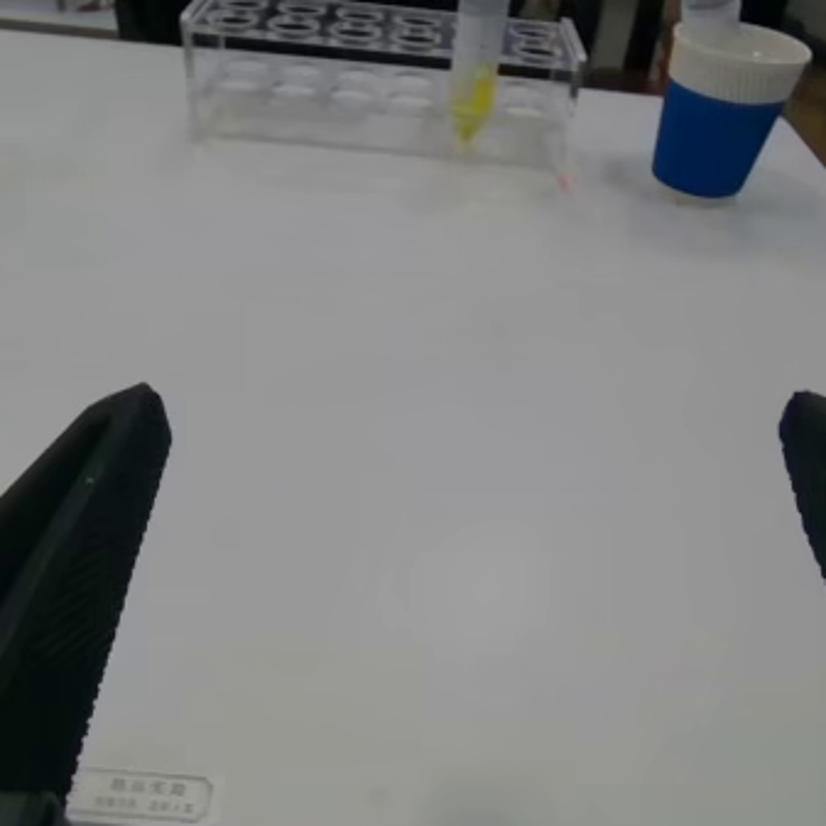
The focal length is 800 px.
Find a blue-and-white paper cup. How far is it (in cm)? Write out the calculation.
Position in the image: (734, 74)
Edge pixels: (665, 101), (774, 119)
Apparent size = sqrt((774 - 665)^2 + (119 - 101)^2) = 110 px
Actual size: about 6.3 cm
Distance = focal length * actual size / apparent size = 800 * 6.3 / 110 = 45.8 cm
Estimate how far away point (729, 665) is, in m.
0.26
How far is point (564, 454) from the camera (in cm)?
32.3
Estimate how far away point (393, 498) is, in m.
0.30
